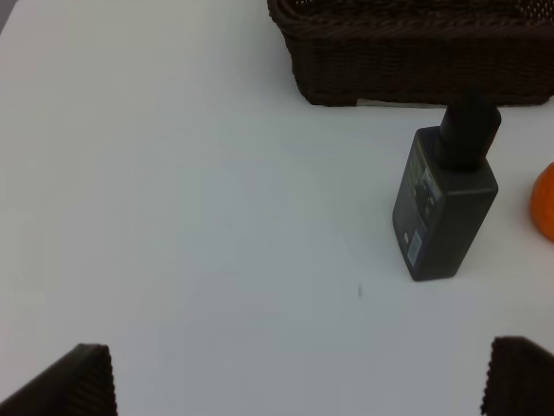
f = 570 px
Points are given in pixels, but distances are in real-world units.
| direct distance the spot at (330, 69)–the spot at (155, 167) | 0.176 metres |
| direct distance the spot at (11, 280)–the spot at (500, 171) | 0.410 metres |
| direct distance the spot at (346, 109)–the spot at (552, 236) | 0.218 metres |
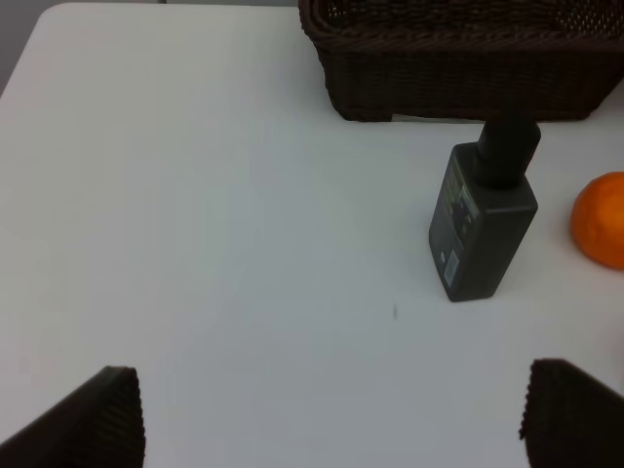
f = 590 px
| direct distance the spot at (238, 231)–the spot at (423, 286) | 0.151 metres |
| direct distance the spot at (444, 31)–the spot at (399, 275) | 0.189 metres |
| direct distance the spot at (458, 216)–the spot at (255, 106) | 0.261 metres |
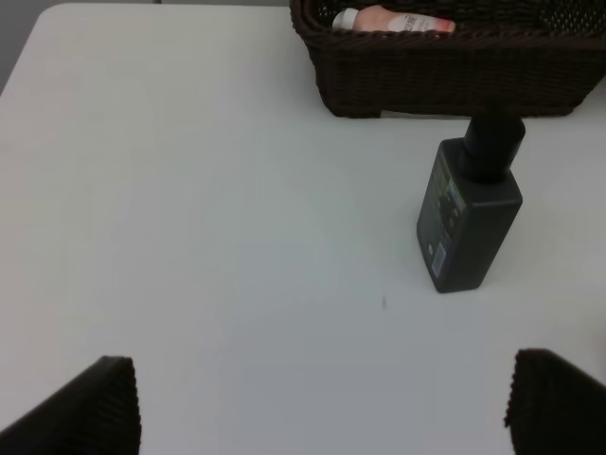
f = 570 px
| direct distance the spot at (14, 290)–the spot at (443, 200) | 0.318 metres |
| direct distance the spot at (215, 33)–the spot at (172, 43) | 0.049 metres |
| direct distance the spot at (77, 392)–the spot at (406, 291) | 0.364 metres |
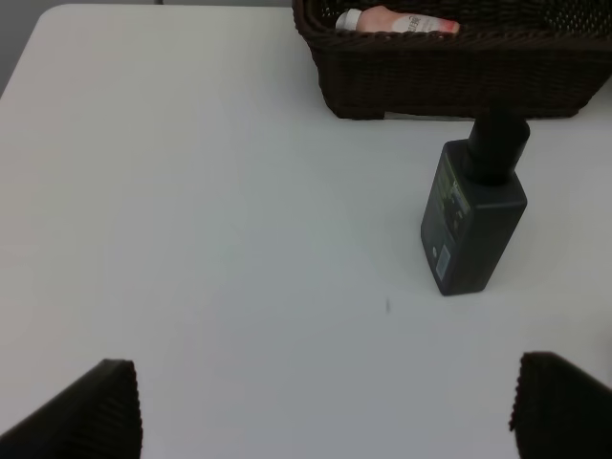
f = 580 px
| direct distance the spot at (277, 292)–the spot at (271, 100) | 0.227 metres |
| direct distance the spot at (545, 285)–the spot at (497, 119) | 0.161 metres |
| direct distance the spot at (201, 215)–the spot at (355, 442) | 0.219 metres |
